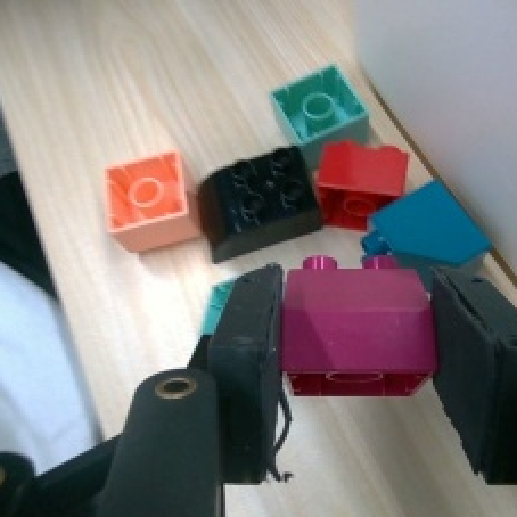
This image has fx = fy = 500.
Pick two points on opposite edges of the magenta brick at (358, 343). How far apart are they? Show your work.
Actual size ≈ 3.0 cm
Edge pixels: (358, 269), (358, 395)
Size in the image = 395 − 269 = 126 px
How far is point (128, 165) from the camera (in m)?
0.200
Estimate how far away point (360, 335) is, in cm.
10.1
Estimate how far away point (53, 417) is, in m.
0.212
